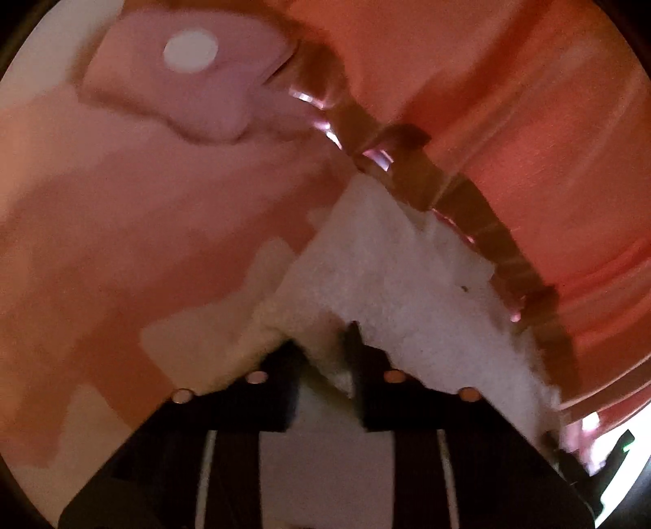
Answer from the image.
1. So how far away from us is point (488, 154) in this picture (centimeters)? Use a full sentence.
By my estimate, point (488, 154) is 20.6cm from the camera.
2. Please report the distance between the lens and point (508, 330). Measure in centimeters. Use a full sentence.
Seen from the camera, point (508, 330) lies at a depth of 26.0cm.
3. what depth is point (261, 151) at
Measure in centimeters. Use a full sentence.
The depth of point (261, 151) is 20.7cm.
